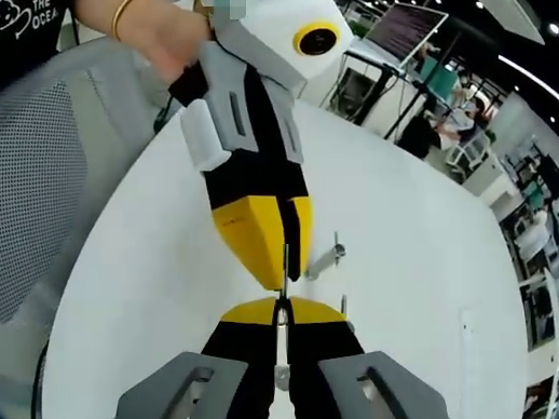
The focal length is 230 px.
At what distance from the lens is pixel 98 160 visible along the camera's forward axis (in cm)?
21.7

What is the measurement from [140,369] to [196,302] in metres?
0.089

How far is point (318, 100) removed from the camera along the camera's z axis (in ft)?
5.744

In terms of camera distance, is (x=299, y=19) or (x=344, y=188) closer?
(x=299, y=19)

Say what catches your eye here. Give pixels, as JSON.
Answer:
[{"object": "cotter pin", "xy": [285, 276]}]

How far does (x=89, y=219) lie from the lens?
0.218 meters

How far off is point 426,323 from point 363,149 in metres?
0.366

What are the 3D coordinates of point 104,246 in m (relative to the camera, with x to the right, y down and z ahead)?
(-0.178, 0.041, 0.181)

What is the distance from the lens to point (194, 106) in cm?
9.1

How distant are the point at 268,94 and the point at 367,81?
2222 millimetres

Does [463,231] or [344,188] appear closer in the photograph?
[344,188]

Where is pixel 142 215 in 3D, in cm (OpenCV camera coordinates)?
(-14.8, 0.8, 21.8)

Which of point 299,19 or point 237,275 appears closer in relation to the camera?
point 299,19

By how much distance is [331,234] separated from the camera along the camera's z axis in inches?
11.58

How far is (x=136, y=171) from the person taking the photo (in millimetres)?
244

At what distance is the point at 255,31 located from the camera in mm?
89

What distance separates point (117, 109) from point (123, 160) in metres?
0.070

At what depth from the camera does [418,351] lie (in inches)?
8.96
